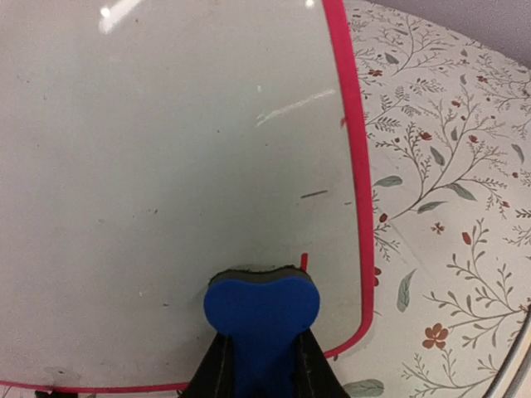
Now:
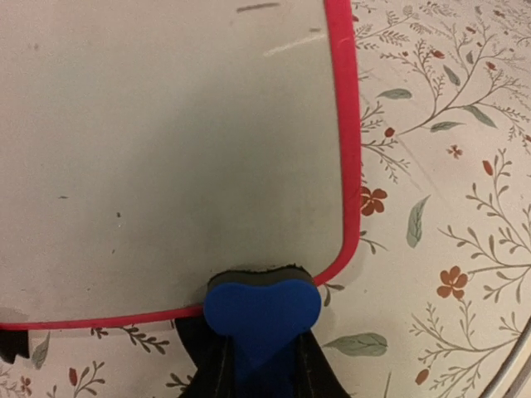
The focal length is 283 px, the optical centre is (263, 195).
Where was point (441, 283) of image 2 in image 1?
[426, 338]
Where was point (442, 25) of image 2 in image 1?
[430, 103]
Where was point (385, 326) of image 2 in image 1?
[381, 373]
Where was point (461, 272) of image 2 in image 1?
[443, 327]
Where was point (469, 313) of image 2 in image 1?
[450, 358]
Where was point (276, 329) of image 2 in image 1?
moved
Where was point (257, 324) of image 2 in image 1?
moved
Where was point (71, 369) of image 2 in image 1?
out of view
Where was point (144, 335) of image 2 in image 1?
hidden
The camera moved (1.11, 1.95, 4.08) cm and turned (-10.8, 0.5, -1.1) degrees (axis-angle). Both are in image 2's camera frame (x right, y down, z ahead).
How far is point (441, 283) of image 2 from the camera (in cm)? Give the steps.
In image 1: (426, 338)
Lens distortion: too large to triangulate
Depth ≈ 11.9 cm
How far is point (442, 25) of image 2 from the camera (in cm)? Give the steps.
In image 1: (430, 103)
Lens distortion: too large to triangulate
Depth ≈ 20.4 cm
